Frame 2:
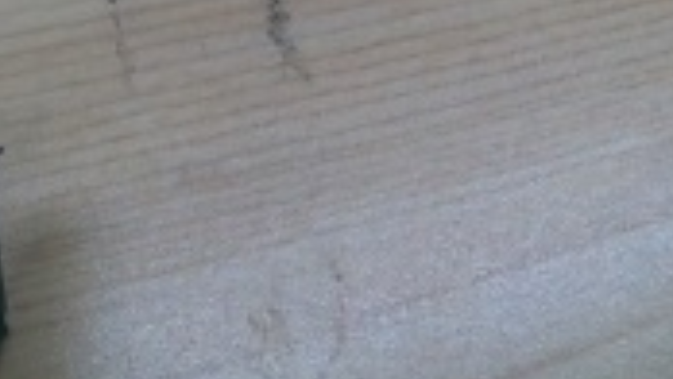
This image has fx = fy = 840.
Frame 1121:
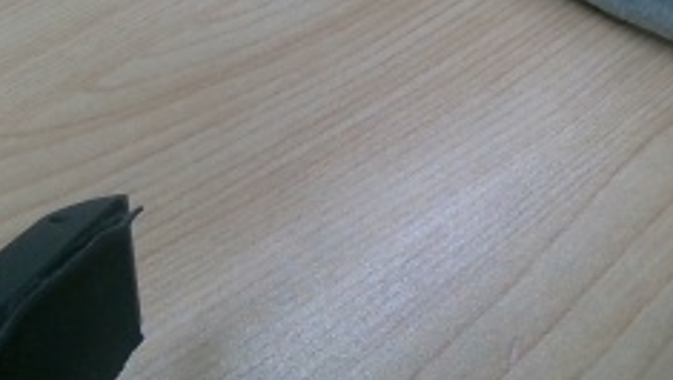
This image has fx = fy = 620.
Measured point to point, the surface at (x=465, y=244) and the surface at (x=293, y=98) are 2.1 inches apart.
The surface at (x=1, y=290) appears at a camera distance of 2.6 inches.
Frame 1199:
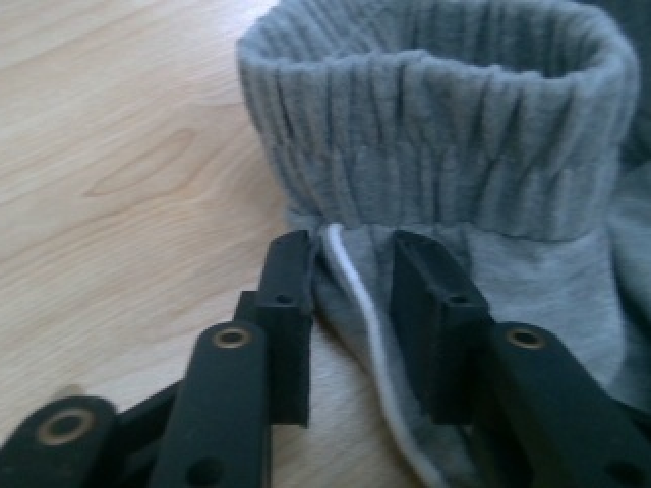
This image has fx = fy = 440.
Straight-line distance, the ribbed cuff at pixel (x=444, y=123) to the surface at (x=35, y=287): 4.2 inches.
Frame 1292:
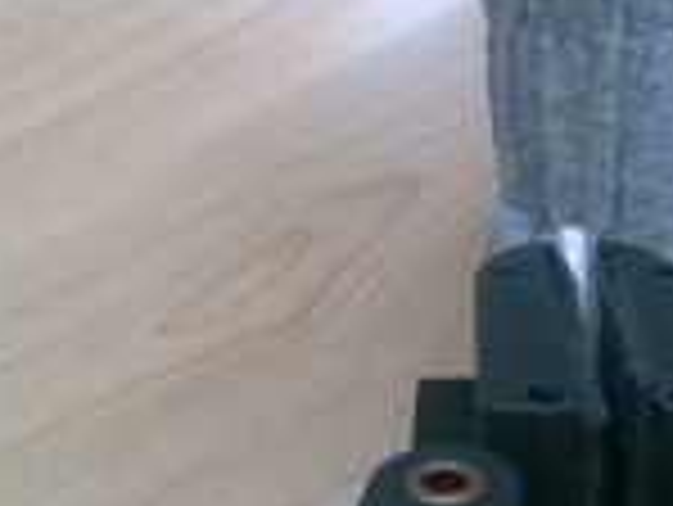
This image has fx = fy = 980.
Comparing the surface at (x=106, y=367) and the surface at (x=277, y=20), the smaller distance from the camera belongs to the surface at (x=106, y=367).
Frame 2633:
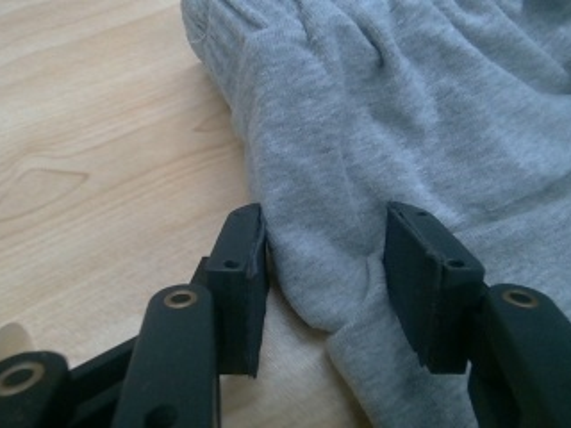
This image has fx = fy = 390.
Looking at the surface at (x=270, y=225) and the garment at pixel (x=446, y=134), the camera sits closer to the surface at (x=270, y=225).
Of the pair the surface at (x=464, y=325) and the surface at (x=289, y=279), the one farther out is the surface at (x=289, y=279).
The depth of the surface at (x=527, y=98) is 5.1 inches.
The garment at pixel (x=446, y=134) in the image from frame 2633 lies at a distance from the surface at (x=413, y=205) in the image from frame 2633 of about 1.4 inches.
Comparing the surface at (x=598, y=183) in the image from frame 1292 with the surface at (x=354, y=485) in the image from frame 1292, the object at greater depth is the surface at (x=354, y=485) in the image from frame 1292.
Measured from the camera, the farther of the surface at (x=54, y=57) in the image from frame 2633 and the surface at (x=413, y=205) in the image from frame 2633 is the surface at (x=54, y=57) in the image from frame 2633.
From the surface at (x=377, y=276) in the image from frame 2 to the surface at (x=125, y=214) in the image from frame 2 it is 1.2 inches.
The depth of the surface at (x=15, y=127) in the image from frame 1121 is 5.8 inches.
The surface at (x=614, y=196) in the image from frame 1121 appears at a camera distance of 5.6 inches.
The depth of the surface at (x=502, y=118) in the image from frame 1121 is 6.0 inches.
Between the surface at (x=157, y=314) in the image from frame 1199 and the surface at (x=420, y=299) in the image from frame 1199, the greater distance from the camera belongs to the surface at (x=157, y=314) in the image from frame 1199.
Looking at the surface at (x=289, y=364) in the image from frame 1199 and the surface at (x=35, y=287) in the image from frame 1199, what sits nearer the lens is the surface at (x=289, y=364) in the image from frame 1199.
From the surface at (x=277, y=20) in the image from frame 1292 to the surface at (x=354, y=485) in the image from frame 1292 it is 4.8 inches.
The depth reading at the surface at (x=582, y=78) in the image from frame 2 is 4.3 inches.
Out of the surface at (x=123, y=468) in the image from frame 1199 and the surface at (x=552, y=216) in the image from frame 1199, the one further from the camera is the surface at (x=552, y=216) in the image from frame 1199.
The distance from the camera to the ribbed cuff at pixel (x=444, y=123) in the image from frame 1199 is 3.5 inches.
